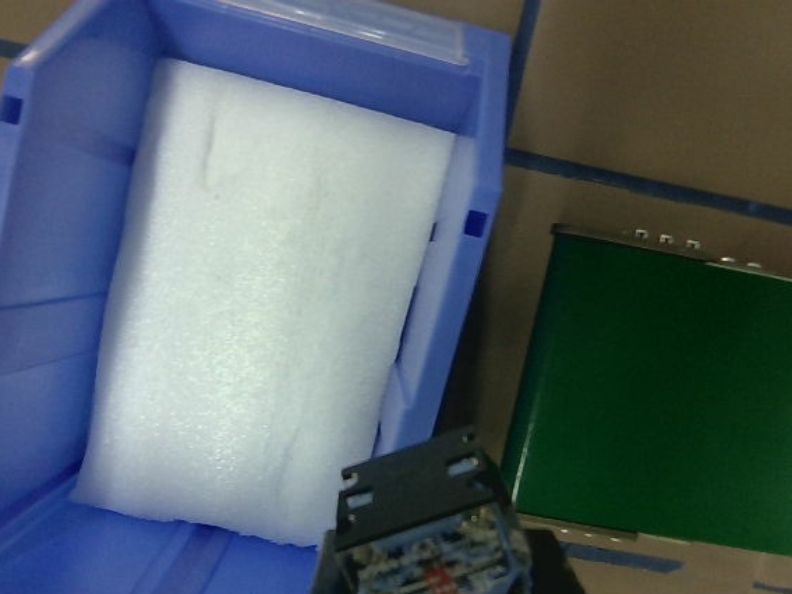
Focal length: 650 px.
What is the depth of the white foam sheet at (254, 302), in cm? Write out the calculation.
True size ≈ 25.5 cm
Opposite edges: (200, 521), (307, 94)
Apparent size = √((307 − 200)² + (521 − 94)²) = 440 px
Distance = focal length × true size / apparent size = 650 × 25.5 / 440 = 37.7 cm
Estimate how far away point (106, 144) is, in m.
0.33
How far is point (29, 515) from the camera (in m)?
0.34
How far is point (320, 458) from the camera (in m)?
0.38
